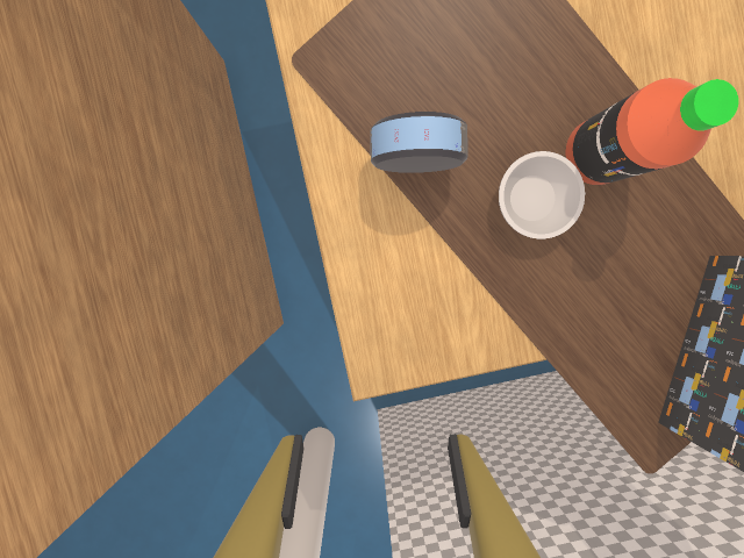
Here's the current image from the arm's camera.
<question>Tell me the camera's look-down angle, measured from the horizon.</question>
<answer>86 degrees</answer>
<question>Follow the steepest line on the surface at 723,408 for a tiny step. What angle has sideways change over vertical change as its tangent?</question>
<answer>0 degrees</answer>
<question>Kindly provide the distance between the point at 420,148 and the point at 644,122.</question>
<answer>16.5 cm</answer>
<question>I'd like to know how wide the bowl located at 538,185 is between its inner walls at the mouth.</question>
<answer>7.2 cm</answer>
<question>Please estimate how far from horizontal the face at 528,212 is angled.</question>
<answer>0 degrees</answer>
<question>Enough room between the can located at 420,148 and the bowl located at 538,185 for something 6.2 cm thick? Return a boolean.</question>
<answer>False</answer>
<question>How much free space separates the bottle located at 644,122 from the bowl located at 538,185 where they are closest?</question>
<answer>0.7 cm</answer>
